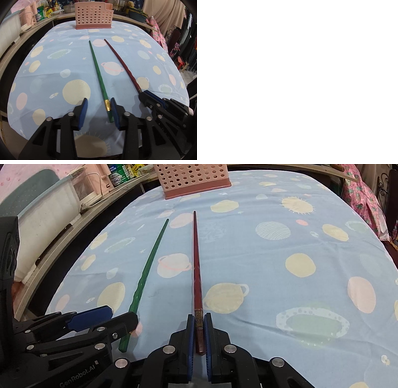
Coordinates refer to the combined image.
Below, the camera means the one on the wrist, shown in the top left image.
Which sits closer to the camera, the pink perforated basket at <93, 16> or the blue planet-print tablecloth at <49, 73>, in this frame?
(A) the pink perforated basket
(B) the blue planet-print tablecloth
B
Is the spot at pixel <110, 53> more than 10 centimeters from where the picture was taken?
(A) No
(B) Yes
B
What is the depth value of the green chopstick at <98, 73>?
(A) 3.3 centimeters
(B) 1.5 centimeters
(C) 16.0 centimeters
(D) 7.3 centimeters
C
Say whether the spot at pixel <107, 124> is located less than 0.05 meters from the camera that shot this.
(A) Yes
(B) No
B
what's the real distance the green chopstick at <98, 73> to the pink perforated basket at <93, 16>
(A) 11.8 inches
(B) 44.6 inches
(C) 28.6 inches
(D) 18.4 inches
A
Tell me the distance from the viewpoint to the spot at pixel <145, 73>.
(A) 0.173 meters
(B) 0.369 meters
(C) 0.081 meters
A
